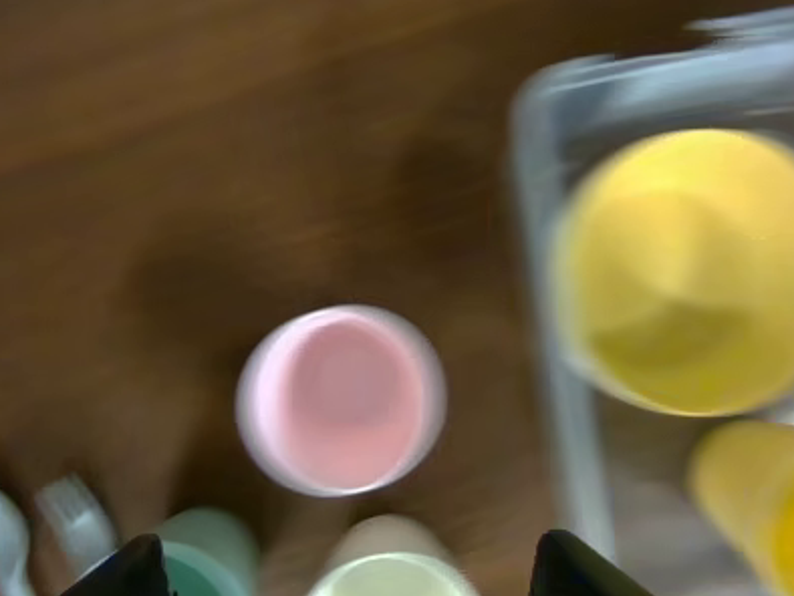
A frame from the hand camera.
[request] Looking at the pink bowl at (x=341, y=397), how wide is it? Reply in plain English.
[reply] The span of the pink bowl at (x=341, y=397) from edge to edge is 8cm.
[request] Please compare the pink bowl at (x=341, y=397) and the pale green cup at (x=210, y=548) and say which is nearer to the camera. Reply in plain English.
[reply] In the depth comparison of the pink bowl at (x=341, y=397) and the pale green cup at (x=210, y=548), the closer one is the pale green cup.
